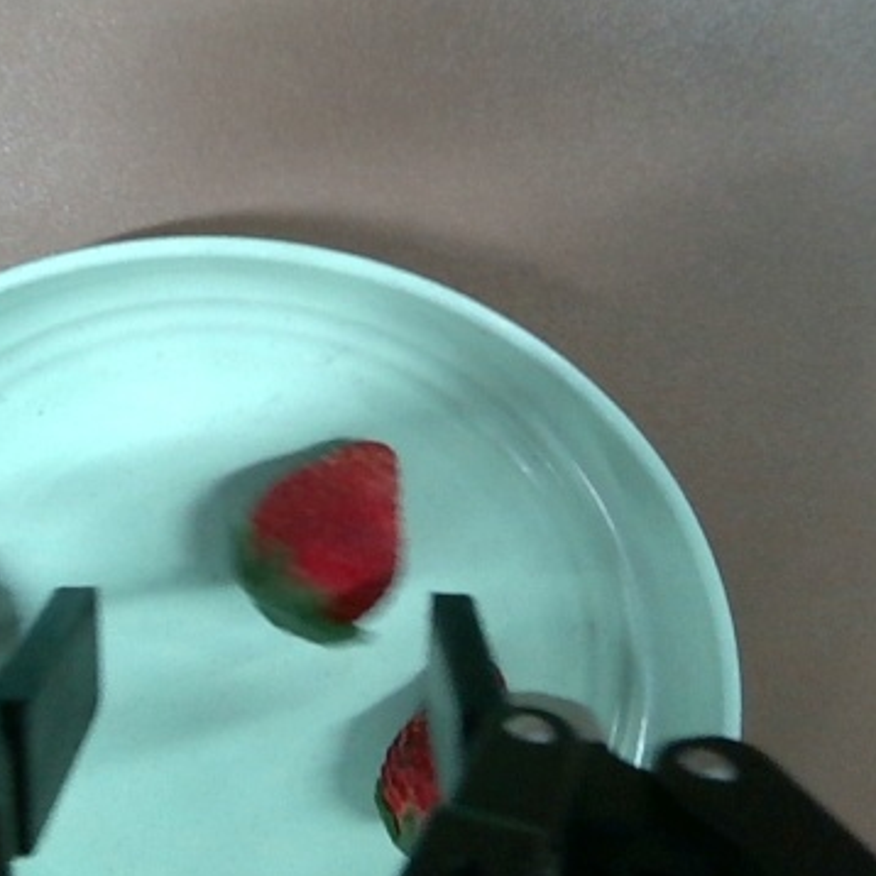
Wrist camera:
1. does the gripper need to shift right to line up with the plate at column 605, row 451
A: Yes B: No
A
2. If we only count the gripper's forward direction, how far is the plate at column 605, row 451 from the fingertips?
1.4 cm
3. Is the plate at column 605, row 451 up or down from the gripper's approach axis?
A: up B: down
A
